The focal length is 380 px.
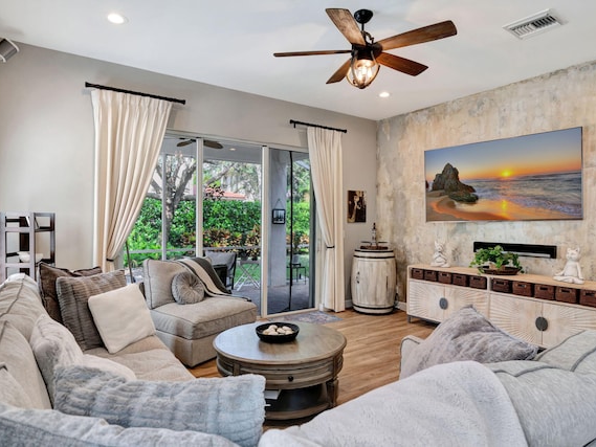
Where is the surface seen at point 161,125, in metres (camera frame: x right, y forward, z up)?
(-1.45, 3.98, 1.05)

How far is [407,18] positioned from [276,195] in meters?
2.73

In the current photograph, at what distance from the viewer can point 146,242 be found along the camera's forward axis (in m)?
4.10

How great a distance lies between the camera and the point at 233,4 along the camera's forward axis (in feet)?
8.92

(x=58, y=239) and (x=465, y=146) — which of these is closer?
(x=58, y=239)

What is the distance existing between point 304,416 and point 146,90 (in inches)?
138

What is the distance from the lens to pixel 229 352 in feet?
7.72

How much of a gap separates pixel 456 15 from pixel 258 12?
1501 millimetres

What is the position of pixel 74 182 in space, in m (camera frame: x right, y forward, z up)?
(-2.15, 3.58, 0.39)

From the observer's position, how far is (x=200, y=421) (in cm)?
78

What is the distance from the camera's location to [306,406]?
8.03 feet

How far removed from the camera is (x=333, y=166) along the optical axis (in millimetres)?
5380

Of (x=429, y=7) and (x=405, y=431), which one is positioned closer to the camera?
(x=405, y=431)

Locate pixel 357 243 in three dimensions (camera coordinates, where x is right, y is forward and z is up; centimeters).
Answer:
(91, 578, -31)

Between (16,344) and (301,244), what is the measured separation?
4257mm

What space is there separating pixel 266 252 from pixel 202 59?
2.44 m

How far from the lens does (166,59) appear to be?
3.66 m

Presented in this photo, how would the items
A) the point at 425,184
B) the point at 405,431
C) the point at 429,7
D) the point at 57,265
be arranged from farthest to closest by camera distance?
the point at 425,184 → the point at 57,265 → the point at 429,7 → the point at 405,431

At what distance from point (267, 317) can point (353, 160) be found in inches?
103

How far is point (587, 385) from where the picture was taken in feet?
3.35

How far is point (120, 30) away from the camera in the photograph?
310 cm

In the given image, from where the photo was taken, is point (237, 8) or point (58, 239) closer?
point (237, 8)

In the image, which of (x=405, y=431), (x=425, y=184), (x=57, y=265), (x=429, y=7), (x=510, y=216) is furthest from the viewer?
(x=425, y=184)
